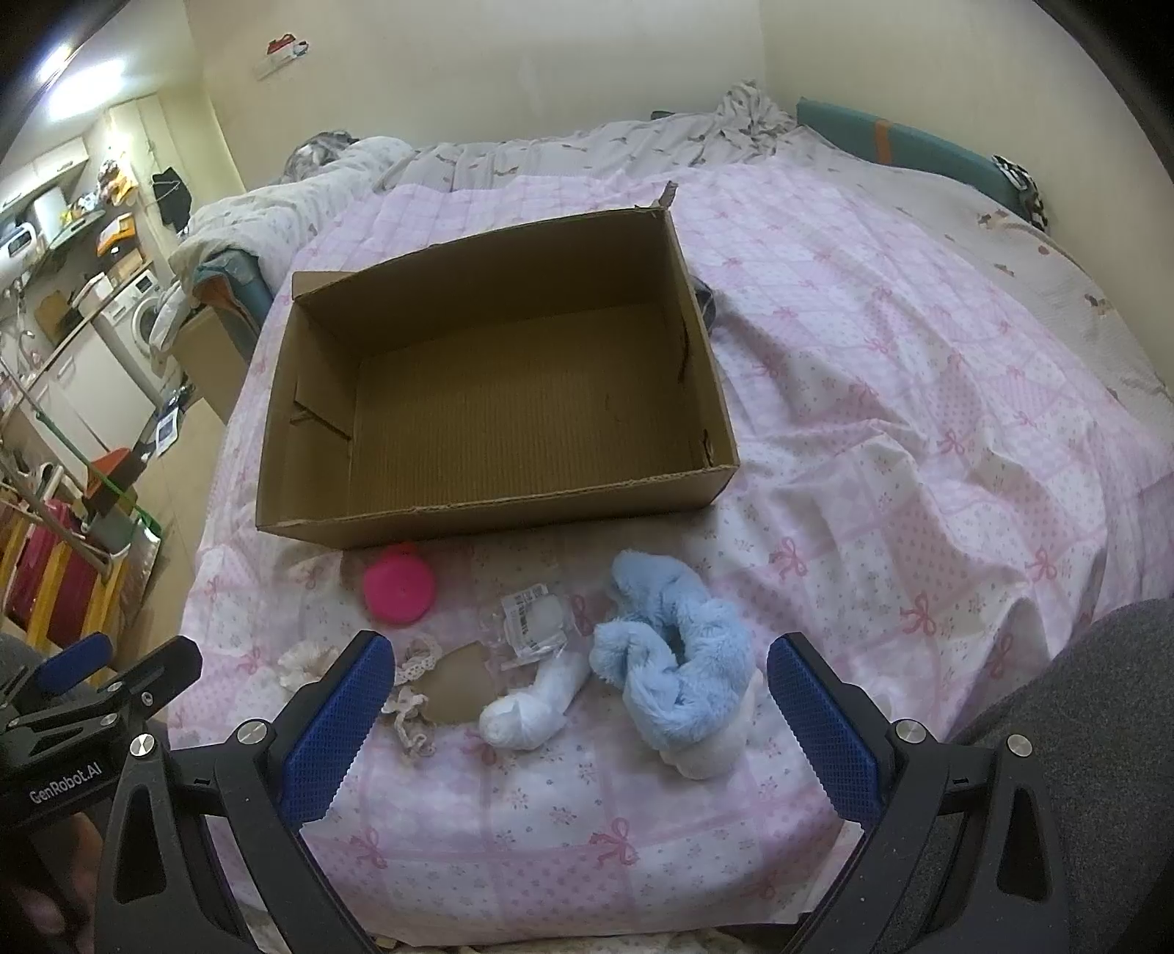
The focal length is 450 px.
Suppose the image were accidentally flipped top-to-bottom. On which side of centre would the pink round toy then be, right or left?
Left

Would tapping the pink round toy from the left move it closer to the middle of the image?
Yes

